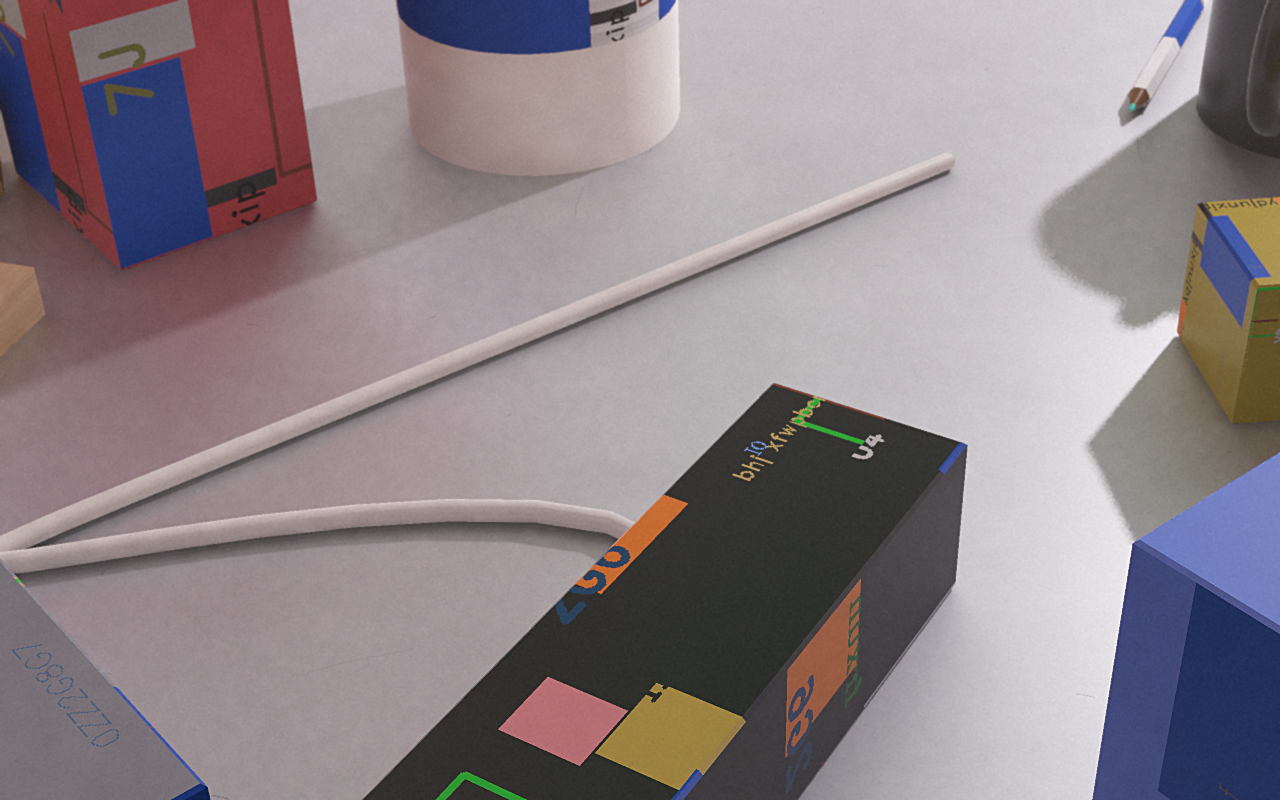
**Distance of the pencil at (1164, 53) from the lens?**
61.1 cm

**Which of the point at (698, 589) or the point at (134, 131) is the shorter distance from the camera?**
the point at (698, 589)

**Checking: how far is the point at (140, 753) from my camera right now?**
30.7 cm

**The point at (502, 160) — depth?**
56.8 cm

**The point at (1120, 33) or the point at (41, 611): which one is nearer the camera?**
the point at (41, 611)

**the camera and the point at (155, 385) more than 21 cm apart?**
yes

